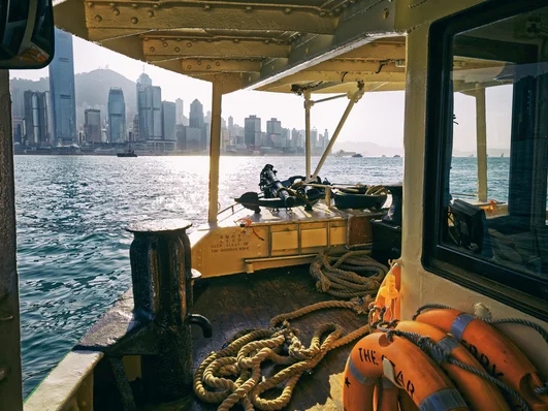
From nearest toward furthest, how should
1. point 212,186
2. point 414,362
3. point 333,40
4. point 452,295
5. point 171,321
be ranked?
point 414,362 → point 452,295 → point 171,321 → point 333,40 → point 212,186

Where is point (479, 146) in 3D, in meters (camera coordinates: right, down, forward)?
(0.90, -0.26, 1.89)

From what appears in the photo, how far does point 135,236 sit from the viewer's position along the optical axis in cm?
285

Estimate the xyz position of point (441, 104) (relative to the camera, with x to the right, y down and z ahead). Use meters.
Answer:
(0.81, -0.49, 2.08)

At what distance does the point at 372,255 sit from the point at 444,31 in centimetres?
425

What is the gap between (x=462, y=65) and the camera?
1.98m

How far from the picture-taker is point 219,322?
14.2 ft

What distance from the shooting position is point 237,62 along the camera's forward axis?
5.17m

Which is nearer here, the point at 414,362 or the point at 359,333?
the point at 414,362

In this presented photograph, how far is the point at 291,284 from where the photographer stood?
5503 millimetres

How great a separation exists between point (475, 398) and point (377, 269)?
3.87m

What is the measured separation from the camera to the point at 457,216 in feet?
6.67

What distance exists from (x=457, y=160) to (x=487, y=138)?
0.21 meters

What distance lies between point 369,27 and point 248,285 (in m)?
3.54

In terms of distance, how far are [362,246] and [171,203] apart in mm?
27211

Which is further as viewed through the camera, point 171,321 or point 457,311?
point 171,321

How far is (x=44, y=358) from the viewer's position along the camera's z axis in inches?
282

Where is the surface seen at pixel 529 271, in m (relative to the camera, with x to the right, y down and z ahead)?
(0.98, 0.25, 1.66)

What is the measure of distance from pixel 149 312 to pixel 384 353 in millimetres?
1626

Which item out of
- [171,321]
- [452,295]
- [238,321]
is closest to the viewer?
[452,295]

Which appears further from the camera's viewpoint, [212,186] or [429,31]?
[212,186]

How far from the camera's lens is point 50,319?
29.3 feet

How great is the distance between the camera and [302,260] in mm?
6146
